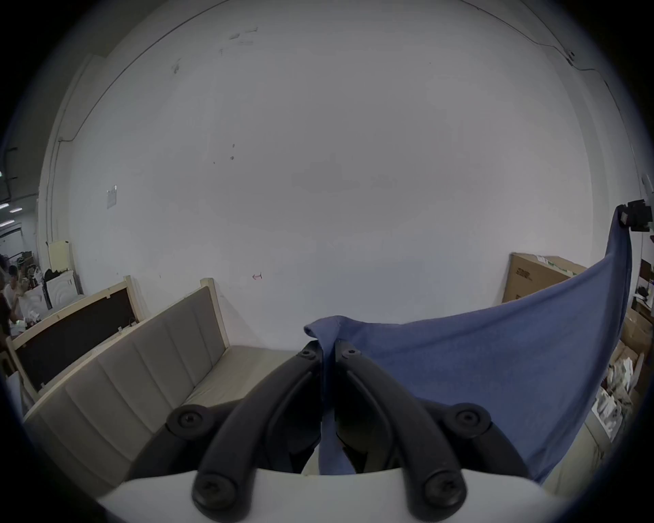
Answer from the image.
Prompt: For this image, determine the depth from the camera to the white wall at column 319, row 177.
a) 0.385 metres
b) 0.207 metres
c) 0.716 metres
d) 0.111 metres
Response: c)

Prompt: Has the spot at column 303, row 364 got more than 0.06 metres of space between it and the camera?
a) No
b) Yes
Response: b)

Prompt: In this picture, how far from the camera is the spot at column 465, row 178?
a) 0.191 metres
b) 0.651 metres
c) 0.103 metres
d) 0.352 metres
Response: b)

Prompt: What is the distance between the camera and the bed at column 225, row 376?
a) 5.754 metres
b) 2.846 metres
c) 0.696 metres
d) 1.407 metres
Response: c)

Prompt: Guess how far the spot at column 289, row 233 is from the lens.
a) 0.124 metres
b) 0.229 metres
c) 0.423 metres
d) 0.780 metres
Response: d)

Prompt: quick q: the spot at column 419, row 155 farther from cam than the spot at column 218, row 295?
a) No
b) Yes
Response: a)

